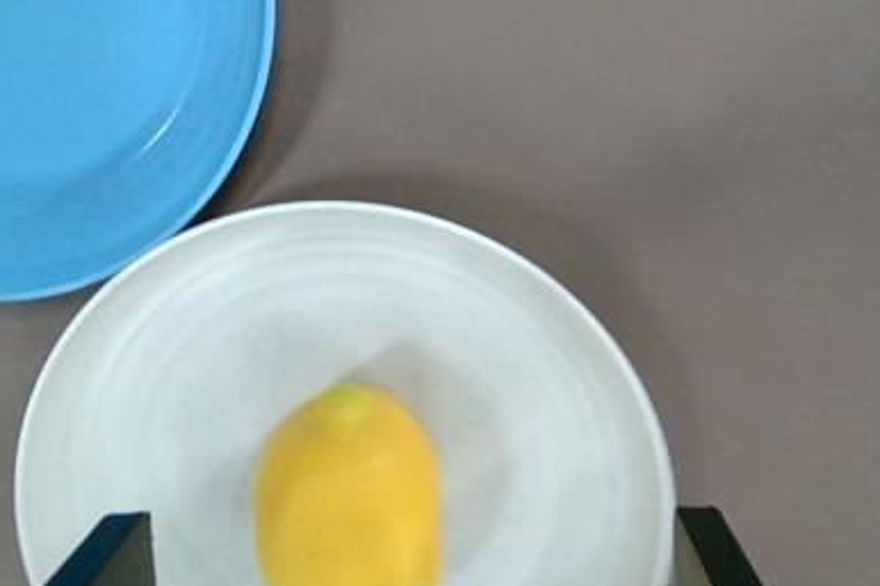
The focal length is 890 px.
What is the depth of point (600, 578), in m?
0.301
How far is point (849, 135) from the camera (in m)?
0.295
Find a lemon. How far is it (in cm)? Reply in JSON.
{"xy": [345, 516], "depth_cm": 25.7}
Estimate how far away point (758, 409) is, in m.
0.315
